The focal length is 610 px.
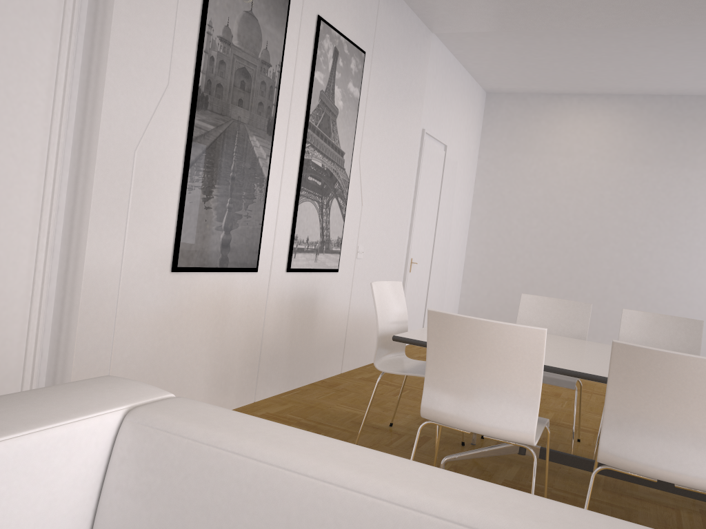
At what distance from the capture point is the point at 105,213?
277 centimetres

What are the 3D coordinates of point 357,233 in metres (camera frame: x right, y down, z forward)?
(0.04, -0.16, 5.19)

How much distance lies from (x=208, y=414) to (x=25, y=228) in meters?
1.99

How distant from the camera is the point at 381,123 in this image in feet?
17.6

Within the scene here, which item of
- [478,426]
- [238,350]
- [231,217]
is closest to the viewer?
[478,426]

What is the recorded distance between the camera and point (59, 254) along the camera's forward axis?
2.77 m

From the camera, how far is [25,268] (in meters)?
2.63

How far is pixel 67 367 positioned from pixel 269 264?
1.56 metres

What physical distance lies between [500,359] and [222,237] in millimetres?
1822

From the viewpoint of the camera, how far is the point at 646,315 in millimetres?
4004

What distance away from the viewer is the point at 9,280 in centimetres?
257

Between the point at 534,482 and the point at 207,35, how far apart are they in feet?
8.68

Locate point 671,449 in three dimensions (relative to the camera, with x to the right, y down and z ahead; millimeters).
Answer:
(1119, 696, 2149)

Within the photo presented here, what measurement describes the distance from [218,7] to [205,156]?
2.59 ft

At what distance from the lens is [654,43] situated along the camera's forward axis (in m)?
6.20

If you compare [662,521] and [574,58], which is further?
[574,58]

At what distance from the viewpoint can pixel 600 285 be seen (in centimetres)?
818

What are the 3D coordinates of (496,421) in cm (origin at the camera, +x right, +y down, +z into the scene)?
(57, 67, 241)

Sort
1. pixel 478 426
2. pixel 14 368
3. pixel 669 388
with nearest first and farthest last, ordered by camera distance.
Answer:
pixel 669 388, pixel 478 426, pixel 14 368

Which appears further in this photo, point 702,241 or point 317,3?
point 702,241

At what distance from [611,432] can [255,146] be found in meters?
2.49

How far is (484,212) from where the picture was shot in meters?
8.88

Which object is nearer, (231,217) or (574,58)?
(231,217)
